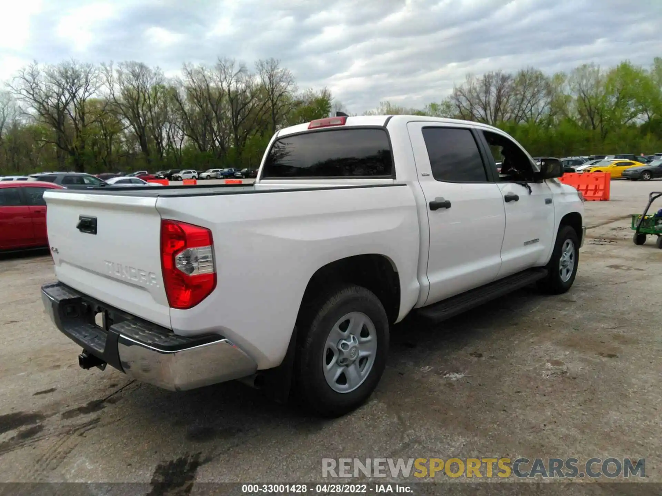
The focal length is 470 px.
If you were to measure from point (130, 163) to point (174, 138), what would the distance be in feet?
26.5

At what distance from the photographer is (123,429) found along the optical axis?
2900 millimetres

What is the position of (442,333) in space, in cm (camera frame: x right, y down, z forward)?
(107, 82, 446)

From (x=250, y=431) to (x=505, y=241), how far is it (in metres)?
2.80

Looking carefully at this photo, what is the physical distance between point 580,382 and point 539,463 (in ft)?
3.63

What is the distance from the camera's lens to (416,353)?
400 cm

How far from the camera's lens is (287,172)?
14.1 ft

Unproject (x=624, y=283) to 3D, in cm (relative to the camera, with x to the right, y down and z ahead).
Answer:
(384, 46, 608)

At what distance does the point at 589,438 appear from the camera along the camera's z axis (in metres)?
2.70

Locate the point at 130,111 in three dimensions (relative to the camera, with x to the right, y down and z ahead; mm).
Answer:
(-28056, -19179, 65188)

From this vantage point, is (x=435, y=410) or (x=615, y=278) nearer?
(x=435, y=410)

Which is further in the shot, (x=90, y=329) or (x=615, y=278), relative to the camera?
(x=615, y=278)

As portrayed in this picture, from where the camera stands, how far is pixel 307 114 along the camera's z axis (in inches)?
2325

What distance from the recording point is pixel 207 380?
7.57ft

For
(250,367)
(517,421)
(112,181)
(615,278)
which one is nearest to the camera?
(250,367)

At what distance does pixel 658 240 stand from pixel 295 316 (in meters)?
8.53

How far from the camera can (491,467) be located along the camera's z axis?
98.0 inches

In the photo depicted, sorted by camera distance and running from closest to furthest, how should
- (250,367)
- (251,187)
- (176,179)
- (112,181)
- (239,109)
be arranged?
(250,367)
(251,187)
(112,181)
(176,179)
(239,109)

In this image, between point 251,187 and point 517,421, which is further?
point 251,187

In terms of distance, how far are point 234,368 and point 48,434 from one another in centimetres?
146

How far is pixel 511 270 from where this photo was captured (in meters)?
4.48

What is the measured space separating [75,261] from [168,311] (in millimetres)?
1145

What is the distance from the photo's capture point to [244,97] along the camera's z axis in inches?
2576
